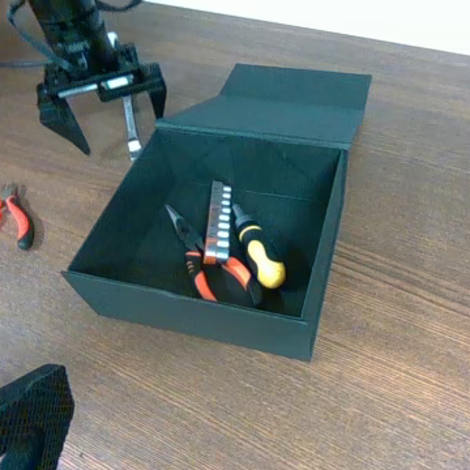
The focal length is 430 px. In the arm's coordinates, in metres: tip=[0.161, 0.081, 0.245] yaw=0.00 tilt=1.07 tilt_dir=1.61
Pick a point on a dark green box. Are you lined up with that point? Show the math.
Dark green box: pixel (261, 139)
Where the gripper would land, going straight down: below the image
Offset right in the image ≈ -0.027 m
Offset up in the image ≈ 0.293 m
Image right, in the arm's axes = (cos(yaw), sin(yaw)) = (cos(0.00), sin(0.00)) = (1.000, 0.000)
Image up, in the arm's axes = (-sin(yaw), cos(yaw)) = (0.000, 1.000)
Move = offset right × image right + offset up × image up = -0.027 × (1.000, 0.000) + 0.293 × (0.000, 1.000) = (-0.027, 0.293) m
Goal = tip + move = (0.161, 0.081) + (-0.027, 0.293) = (0.134, 0.374) m
Distance to move = √((-0.027)² + 0.293²) = 0.294 m
Lined up (within 0.02 m)? 0.294 ≥ 0.02, so no
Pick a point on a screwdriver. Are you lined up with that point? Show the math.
Screwdriver: pixel (268, 268)
Where the gripper would land, going straight down: below the image
Offset right in the image ≈ -0.023 m
Offset up in the image ≈ 0.178 m
Image right, in the arm's axes = (cos(yaw), sin(yaw)) = (cos(0.00), sin(0.00)) = (1.000, 0.000)
Image up, in the arm's axes = (-sin(yaw), cos(yaw)) = (0.000, 1.000)
Move = offset right × image right + offset up × image up = -0.023 × (1.000, 0.000) + 0.178 × (0.000, 1.000) = (-0.023, 0.178) m
Goal = tip + move = (0.161, 0.081) + (-0.023, 0.178) = (0.138, 0.259) m
Distance to move = √((-0.023)² + 0.178²) = 0.179 m
Lined up (within 0.02 m)? 0.179 ≥ 0.02, so no
